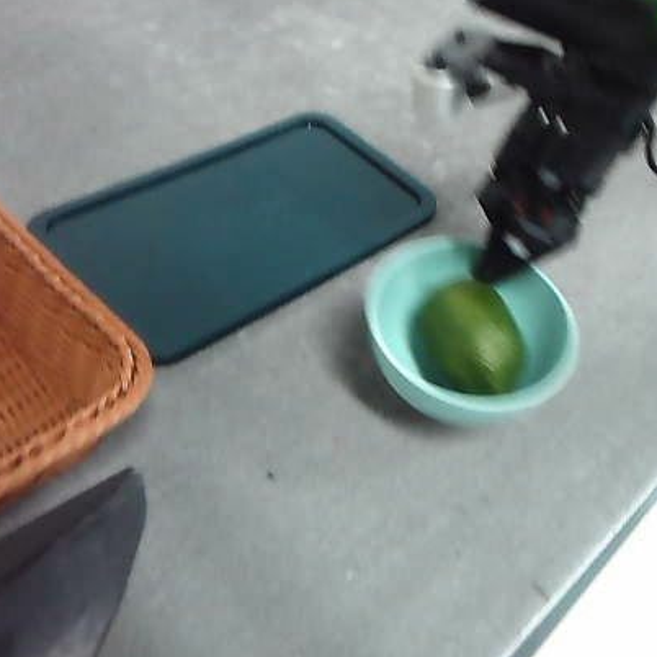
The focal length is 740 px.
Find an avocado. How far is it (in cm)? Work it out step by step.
Position in the image: (473, 335)
Edges: (447, 285), (495, 393)
Span in the image = sqrt((495 - 447)**2 + (393 - 285)**2) = 118 px
True span ~ 7.6 cm
Distance = focal length * true span / span in the image = 740 * 7.6 / 118 = 47.7 cm
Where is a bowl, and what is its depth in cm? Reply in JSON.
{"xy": [541, 388], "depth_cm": 42.9}
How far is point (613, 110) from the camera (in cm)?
40.6
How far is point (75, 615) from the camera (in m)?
0.102
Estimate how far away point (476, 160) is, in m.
0.664
